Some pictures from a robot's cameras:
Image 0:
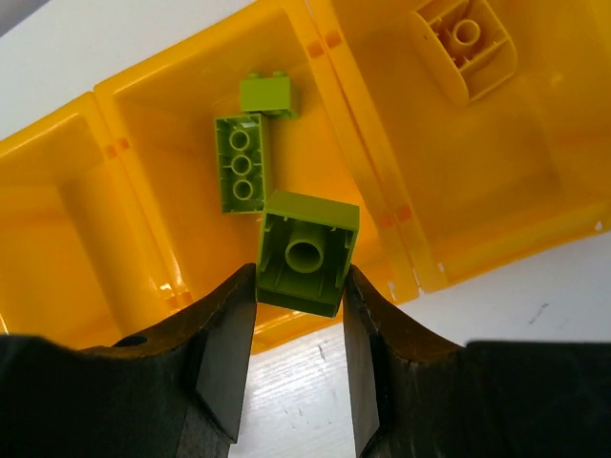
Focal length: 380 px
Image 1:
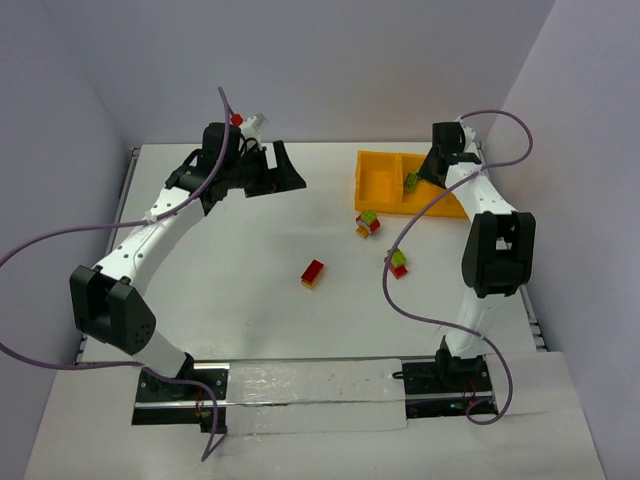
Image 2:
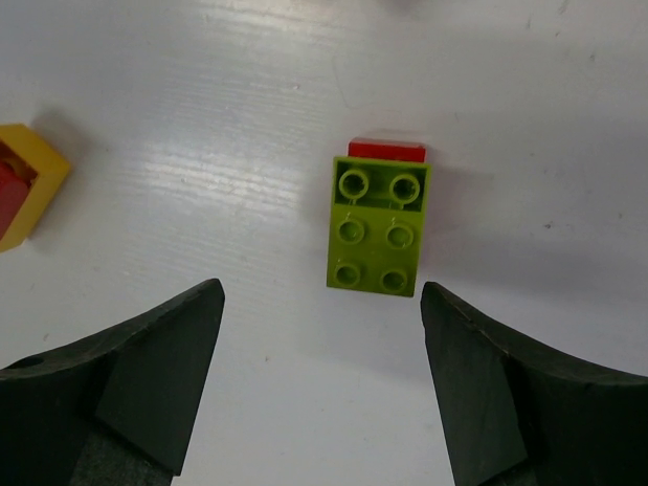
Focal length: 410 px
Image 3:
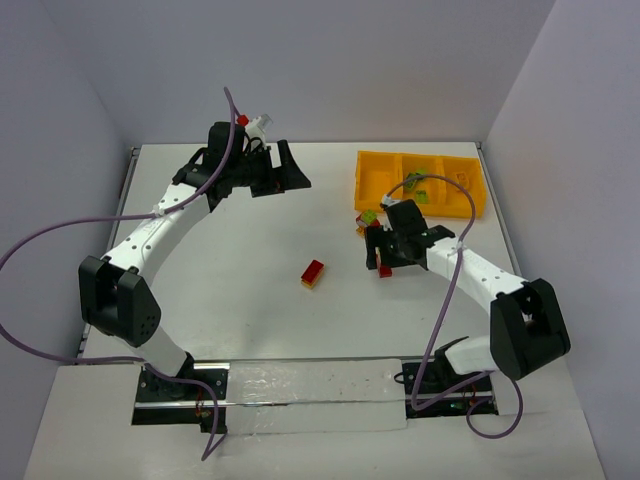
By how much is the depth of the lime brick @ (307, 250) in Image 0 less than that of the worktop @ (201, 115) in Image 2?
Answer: 46 mm.
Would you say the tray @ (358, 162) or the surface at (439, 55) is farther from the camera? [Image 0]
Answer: The surface at (439, 55).
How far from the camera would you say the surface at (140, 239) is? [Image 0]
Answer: 197 mm.
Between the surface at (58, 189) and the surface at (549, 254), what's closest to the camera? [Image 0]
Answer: The surface at (549, 254).
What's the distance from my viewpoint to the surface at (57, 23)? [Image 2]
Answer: 188 mm.
